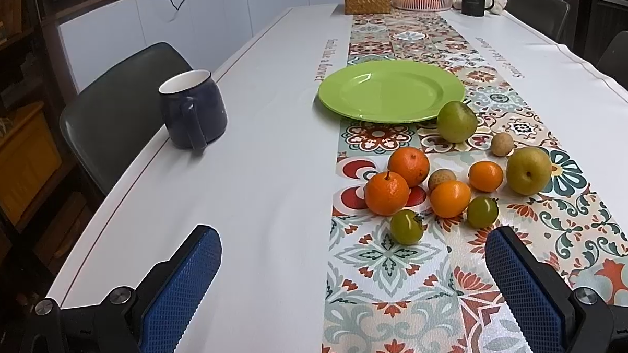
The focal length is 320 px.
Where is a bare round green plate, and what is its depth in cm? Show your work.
Position in the image: (390, 91)
Edge pixels: (318, 91), (465, 91)
Span in pixels = 465 - 318 = 147 px
Actual span ~ 21.6 cm
Distance from the camera = focal length * actual span / span in pixels = 320 * 21.6 / 147 = 47.0 cm
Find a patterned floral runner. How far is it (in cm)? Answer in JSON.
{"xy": [399, 304], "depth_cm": 20.9}
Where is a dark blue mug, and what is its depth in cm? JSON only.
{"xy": [192, 110], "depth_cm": 34.9}
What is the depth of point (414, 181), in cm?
29.9
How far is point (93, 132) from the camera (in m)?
0.37
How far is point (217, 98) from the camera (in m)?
0.40
